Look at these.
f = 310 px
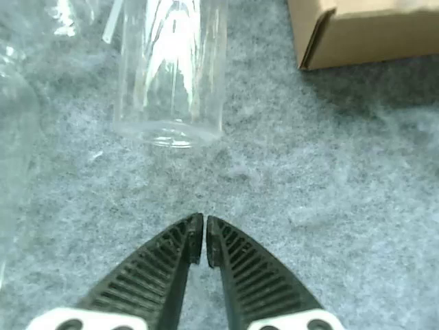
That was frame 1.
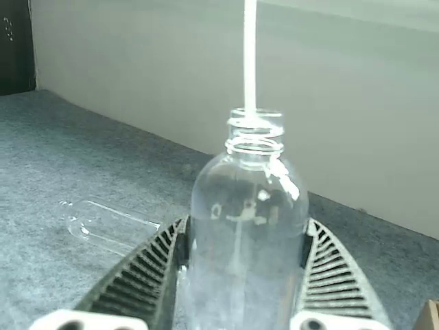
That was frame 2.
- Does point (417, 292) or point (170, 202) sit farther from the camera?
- Point (170, 202)
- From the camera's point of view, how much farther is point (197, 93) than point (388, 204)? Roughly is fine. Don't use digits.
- Three inches
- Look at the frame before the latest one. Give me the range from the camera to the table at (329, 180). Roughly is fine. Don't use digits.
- Five inches
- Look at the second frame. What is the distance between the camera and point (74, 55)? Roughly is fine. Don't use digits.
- Twenty-four inches
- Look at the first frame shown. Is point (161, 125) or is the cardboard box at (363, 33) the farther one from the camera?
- Point (161, 125)
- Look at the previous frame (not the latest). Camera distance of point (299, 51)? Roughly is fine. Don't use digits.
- Five inches
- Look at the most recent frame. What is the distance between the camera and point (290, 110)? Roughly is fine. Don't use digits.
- Eighteen inches
